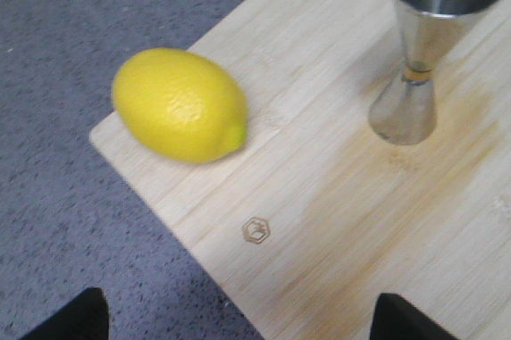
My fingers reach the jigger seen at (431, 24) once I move 7.6 centimetres to the right, 7.4 centimetres up and 9.0 centimetres forward.
